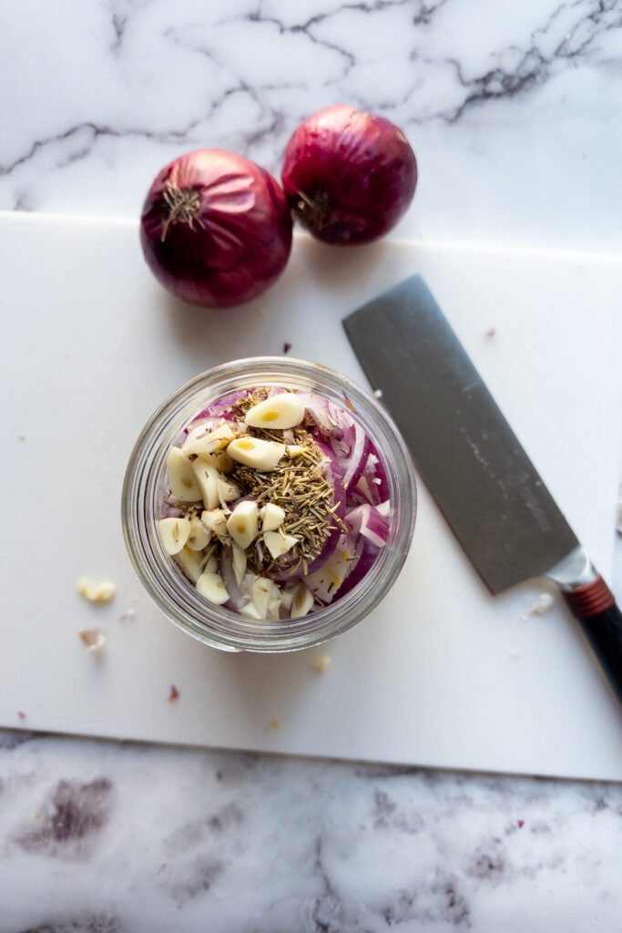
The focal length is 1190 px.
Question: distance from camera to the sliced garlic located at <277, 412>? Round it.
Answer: 43 cm

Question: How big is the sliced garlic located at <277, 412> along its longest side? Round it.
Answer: 2 cm

